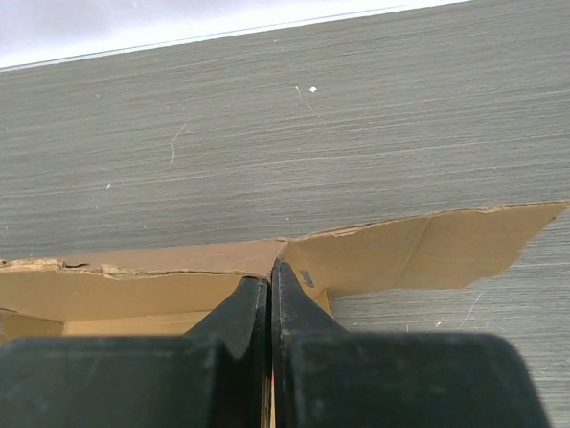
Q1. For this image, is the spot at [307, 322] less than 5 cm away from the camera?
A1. no

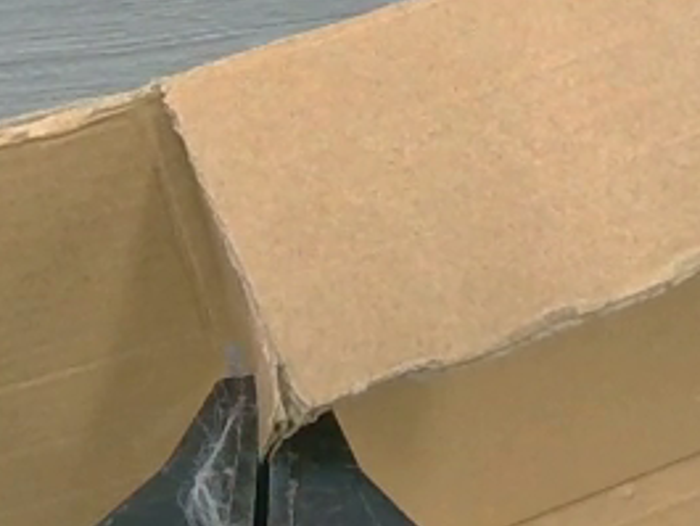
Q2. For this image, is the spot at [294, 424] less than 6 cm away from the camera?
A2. no

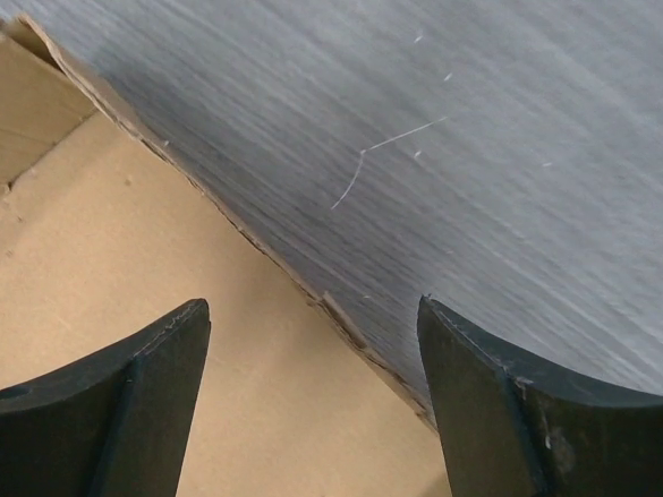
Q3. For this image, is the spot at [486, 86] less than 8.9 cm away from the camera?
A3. no

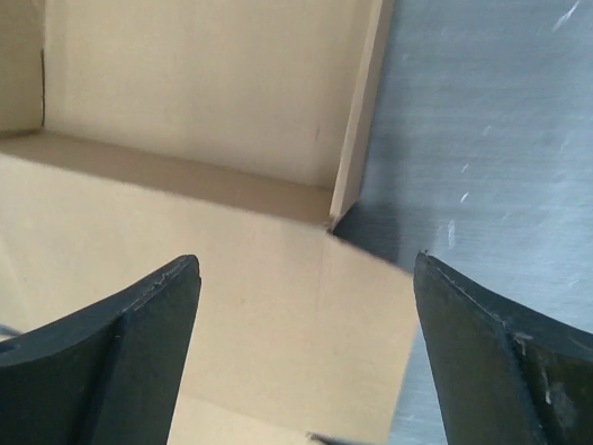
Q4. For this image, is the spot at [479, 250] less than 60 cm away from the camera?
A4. yes

